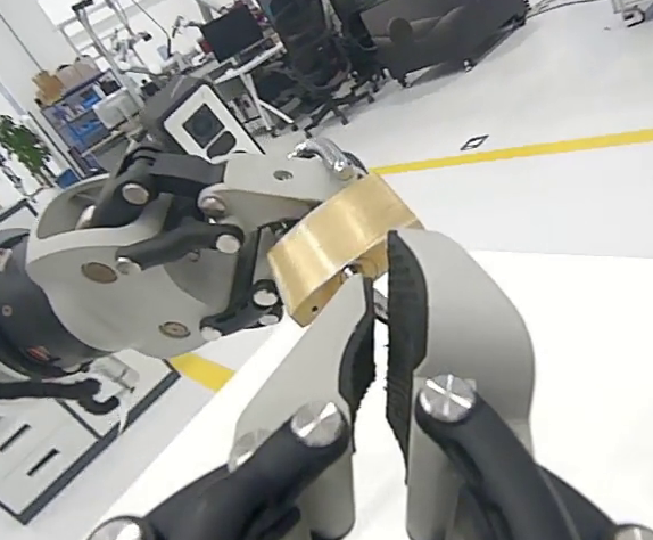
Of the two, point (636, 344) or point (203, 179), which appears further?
point (636, 344)

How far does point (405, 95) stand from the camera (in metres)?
4.036

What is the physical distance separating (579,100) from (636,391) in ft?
7.857

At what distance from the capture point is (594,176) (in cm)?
182.9

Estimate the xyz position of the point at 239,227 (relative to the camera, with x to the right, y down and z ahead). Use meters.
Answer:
(-0.030, -0.015, 0.188)

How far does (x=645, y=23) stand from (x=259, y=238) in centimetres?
324.0

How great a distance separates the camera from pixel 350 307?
11.4 centimetres

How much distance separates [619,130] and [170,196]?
7.168ft

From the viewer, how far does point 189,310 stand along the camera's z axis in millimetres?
211

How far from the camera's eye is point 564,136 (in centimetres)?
217.5

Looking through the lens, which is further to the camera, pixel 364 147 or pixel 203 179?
pixel 364 147

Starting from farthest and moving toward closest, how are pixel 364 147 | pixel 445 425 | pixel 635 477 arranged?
1. pixel 364 147
2. pixel 635 477
3. pixel 445 425

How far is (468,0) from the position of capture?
3.662m

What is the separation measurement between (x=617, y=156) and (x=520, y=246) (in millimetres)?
507

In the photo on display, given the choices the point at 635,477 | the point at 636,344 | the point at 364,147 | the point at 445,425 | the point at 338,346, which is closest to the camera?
the point at 445,425

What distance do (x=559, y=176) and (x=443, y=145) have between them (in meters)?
0.960

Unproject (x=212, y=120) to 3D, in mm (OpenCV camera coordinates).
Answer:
(-60, -79, 284)

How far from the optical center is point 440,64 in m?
3.872

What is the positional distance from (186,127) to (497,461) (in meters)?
0.245

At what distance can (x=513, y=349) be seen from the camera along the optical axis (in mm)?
93

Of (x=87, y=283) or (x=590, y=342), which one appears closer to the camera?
(x=87, y=283)

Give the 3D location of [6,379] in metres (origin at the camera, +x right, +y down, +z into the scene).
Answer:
(-0.141, 0.048, 0.238)

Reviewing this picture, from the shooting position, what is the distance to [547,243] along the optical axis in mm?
1668
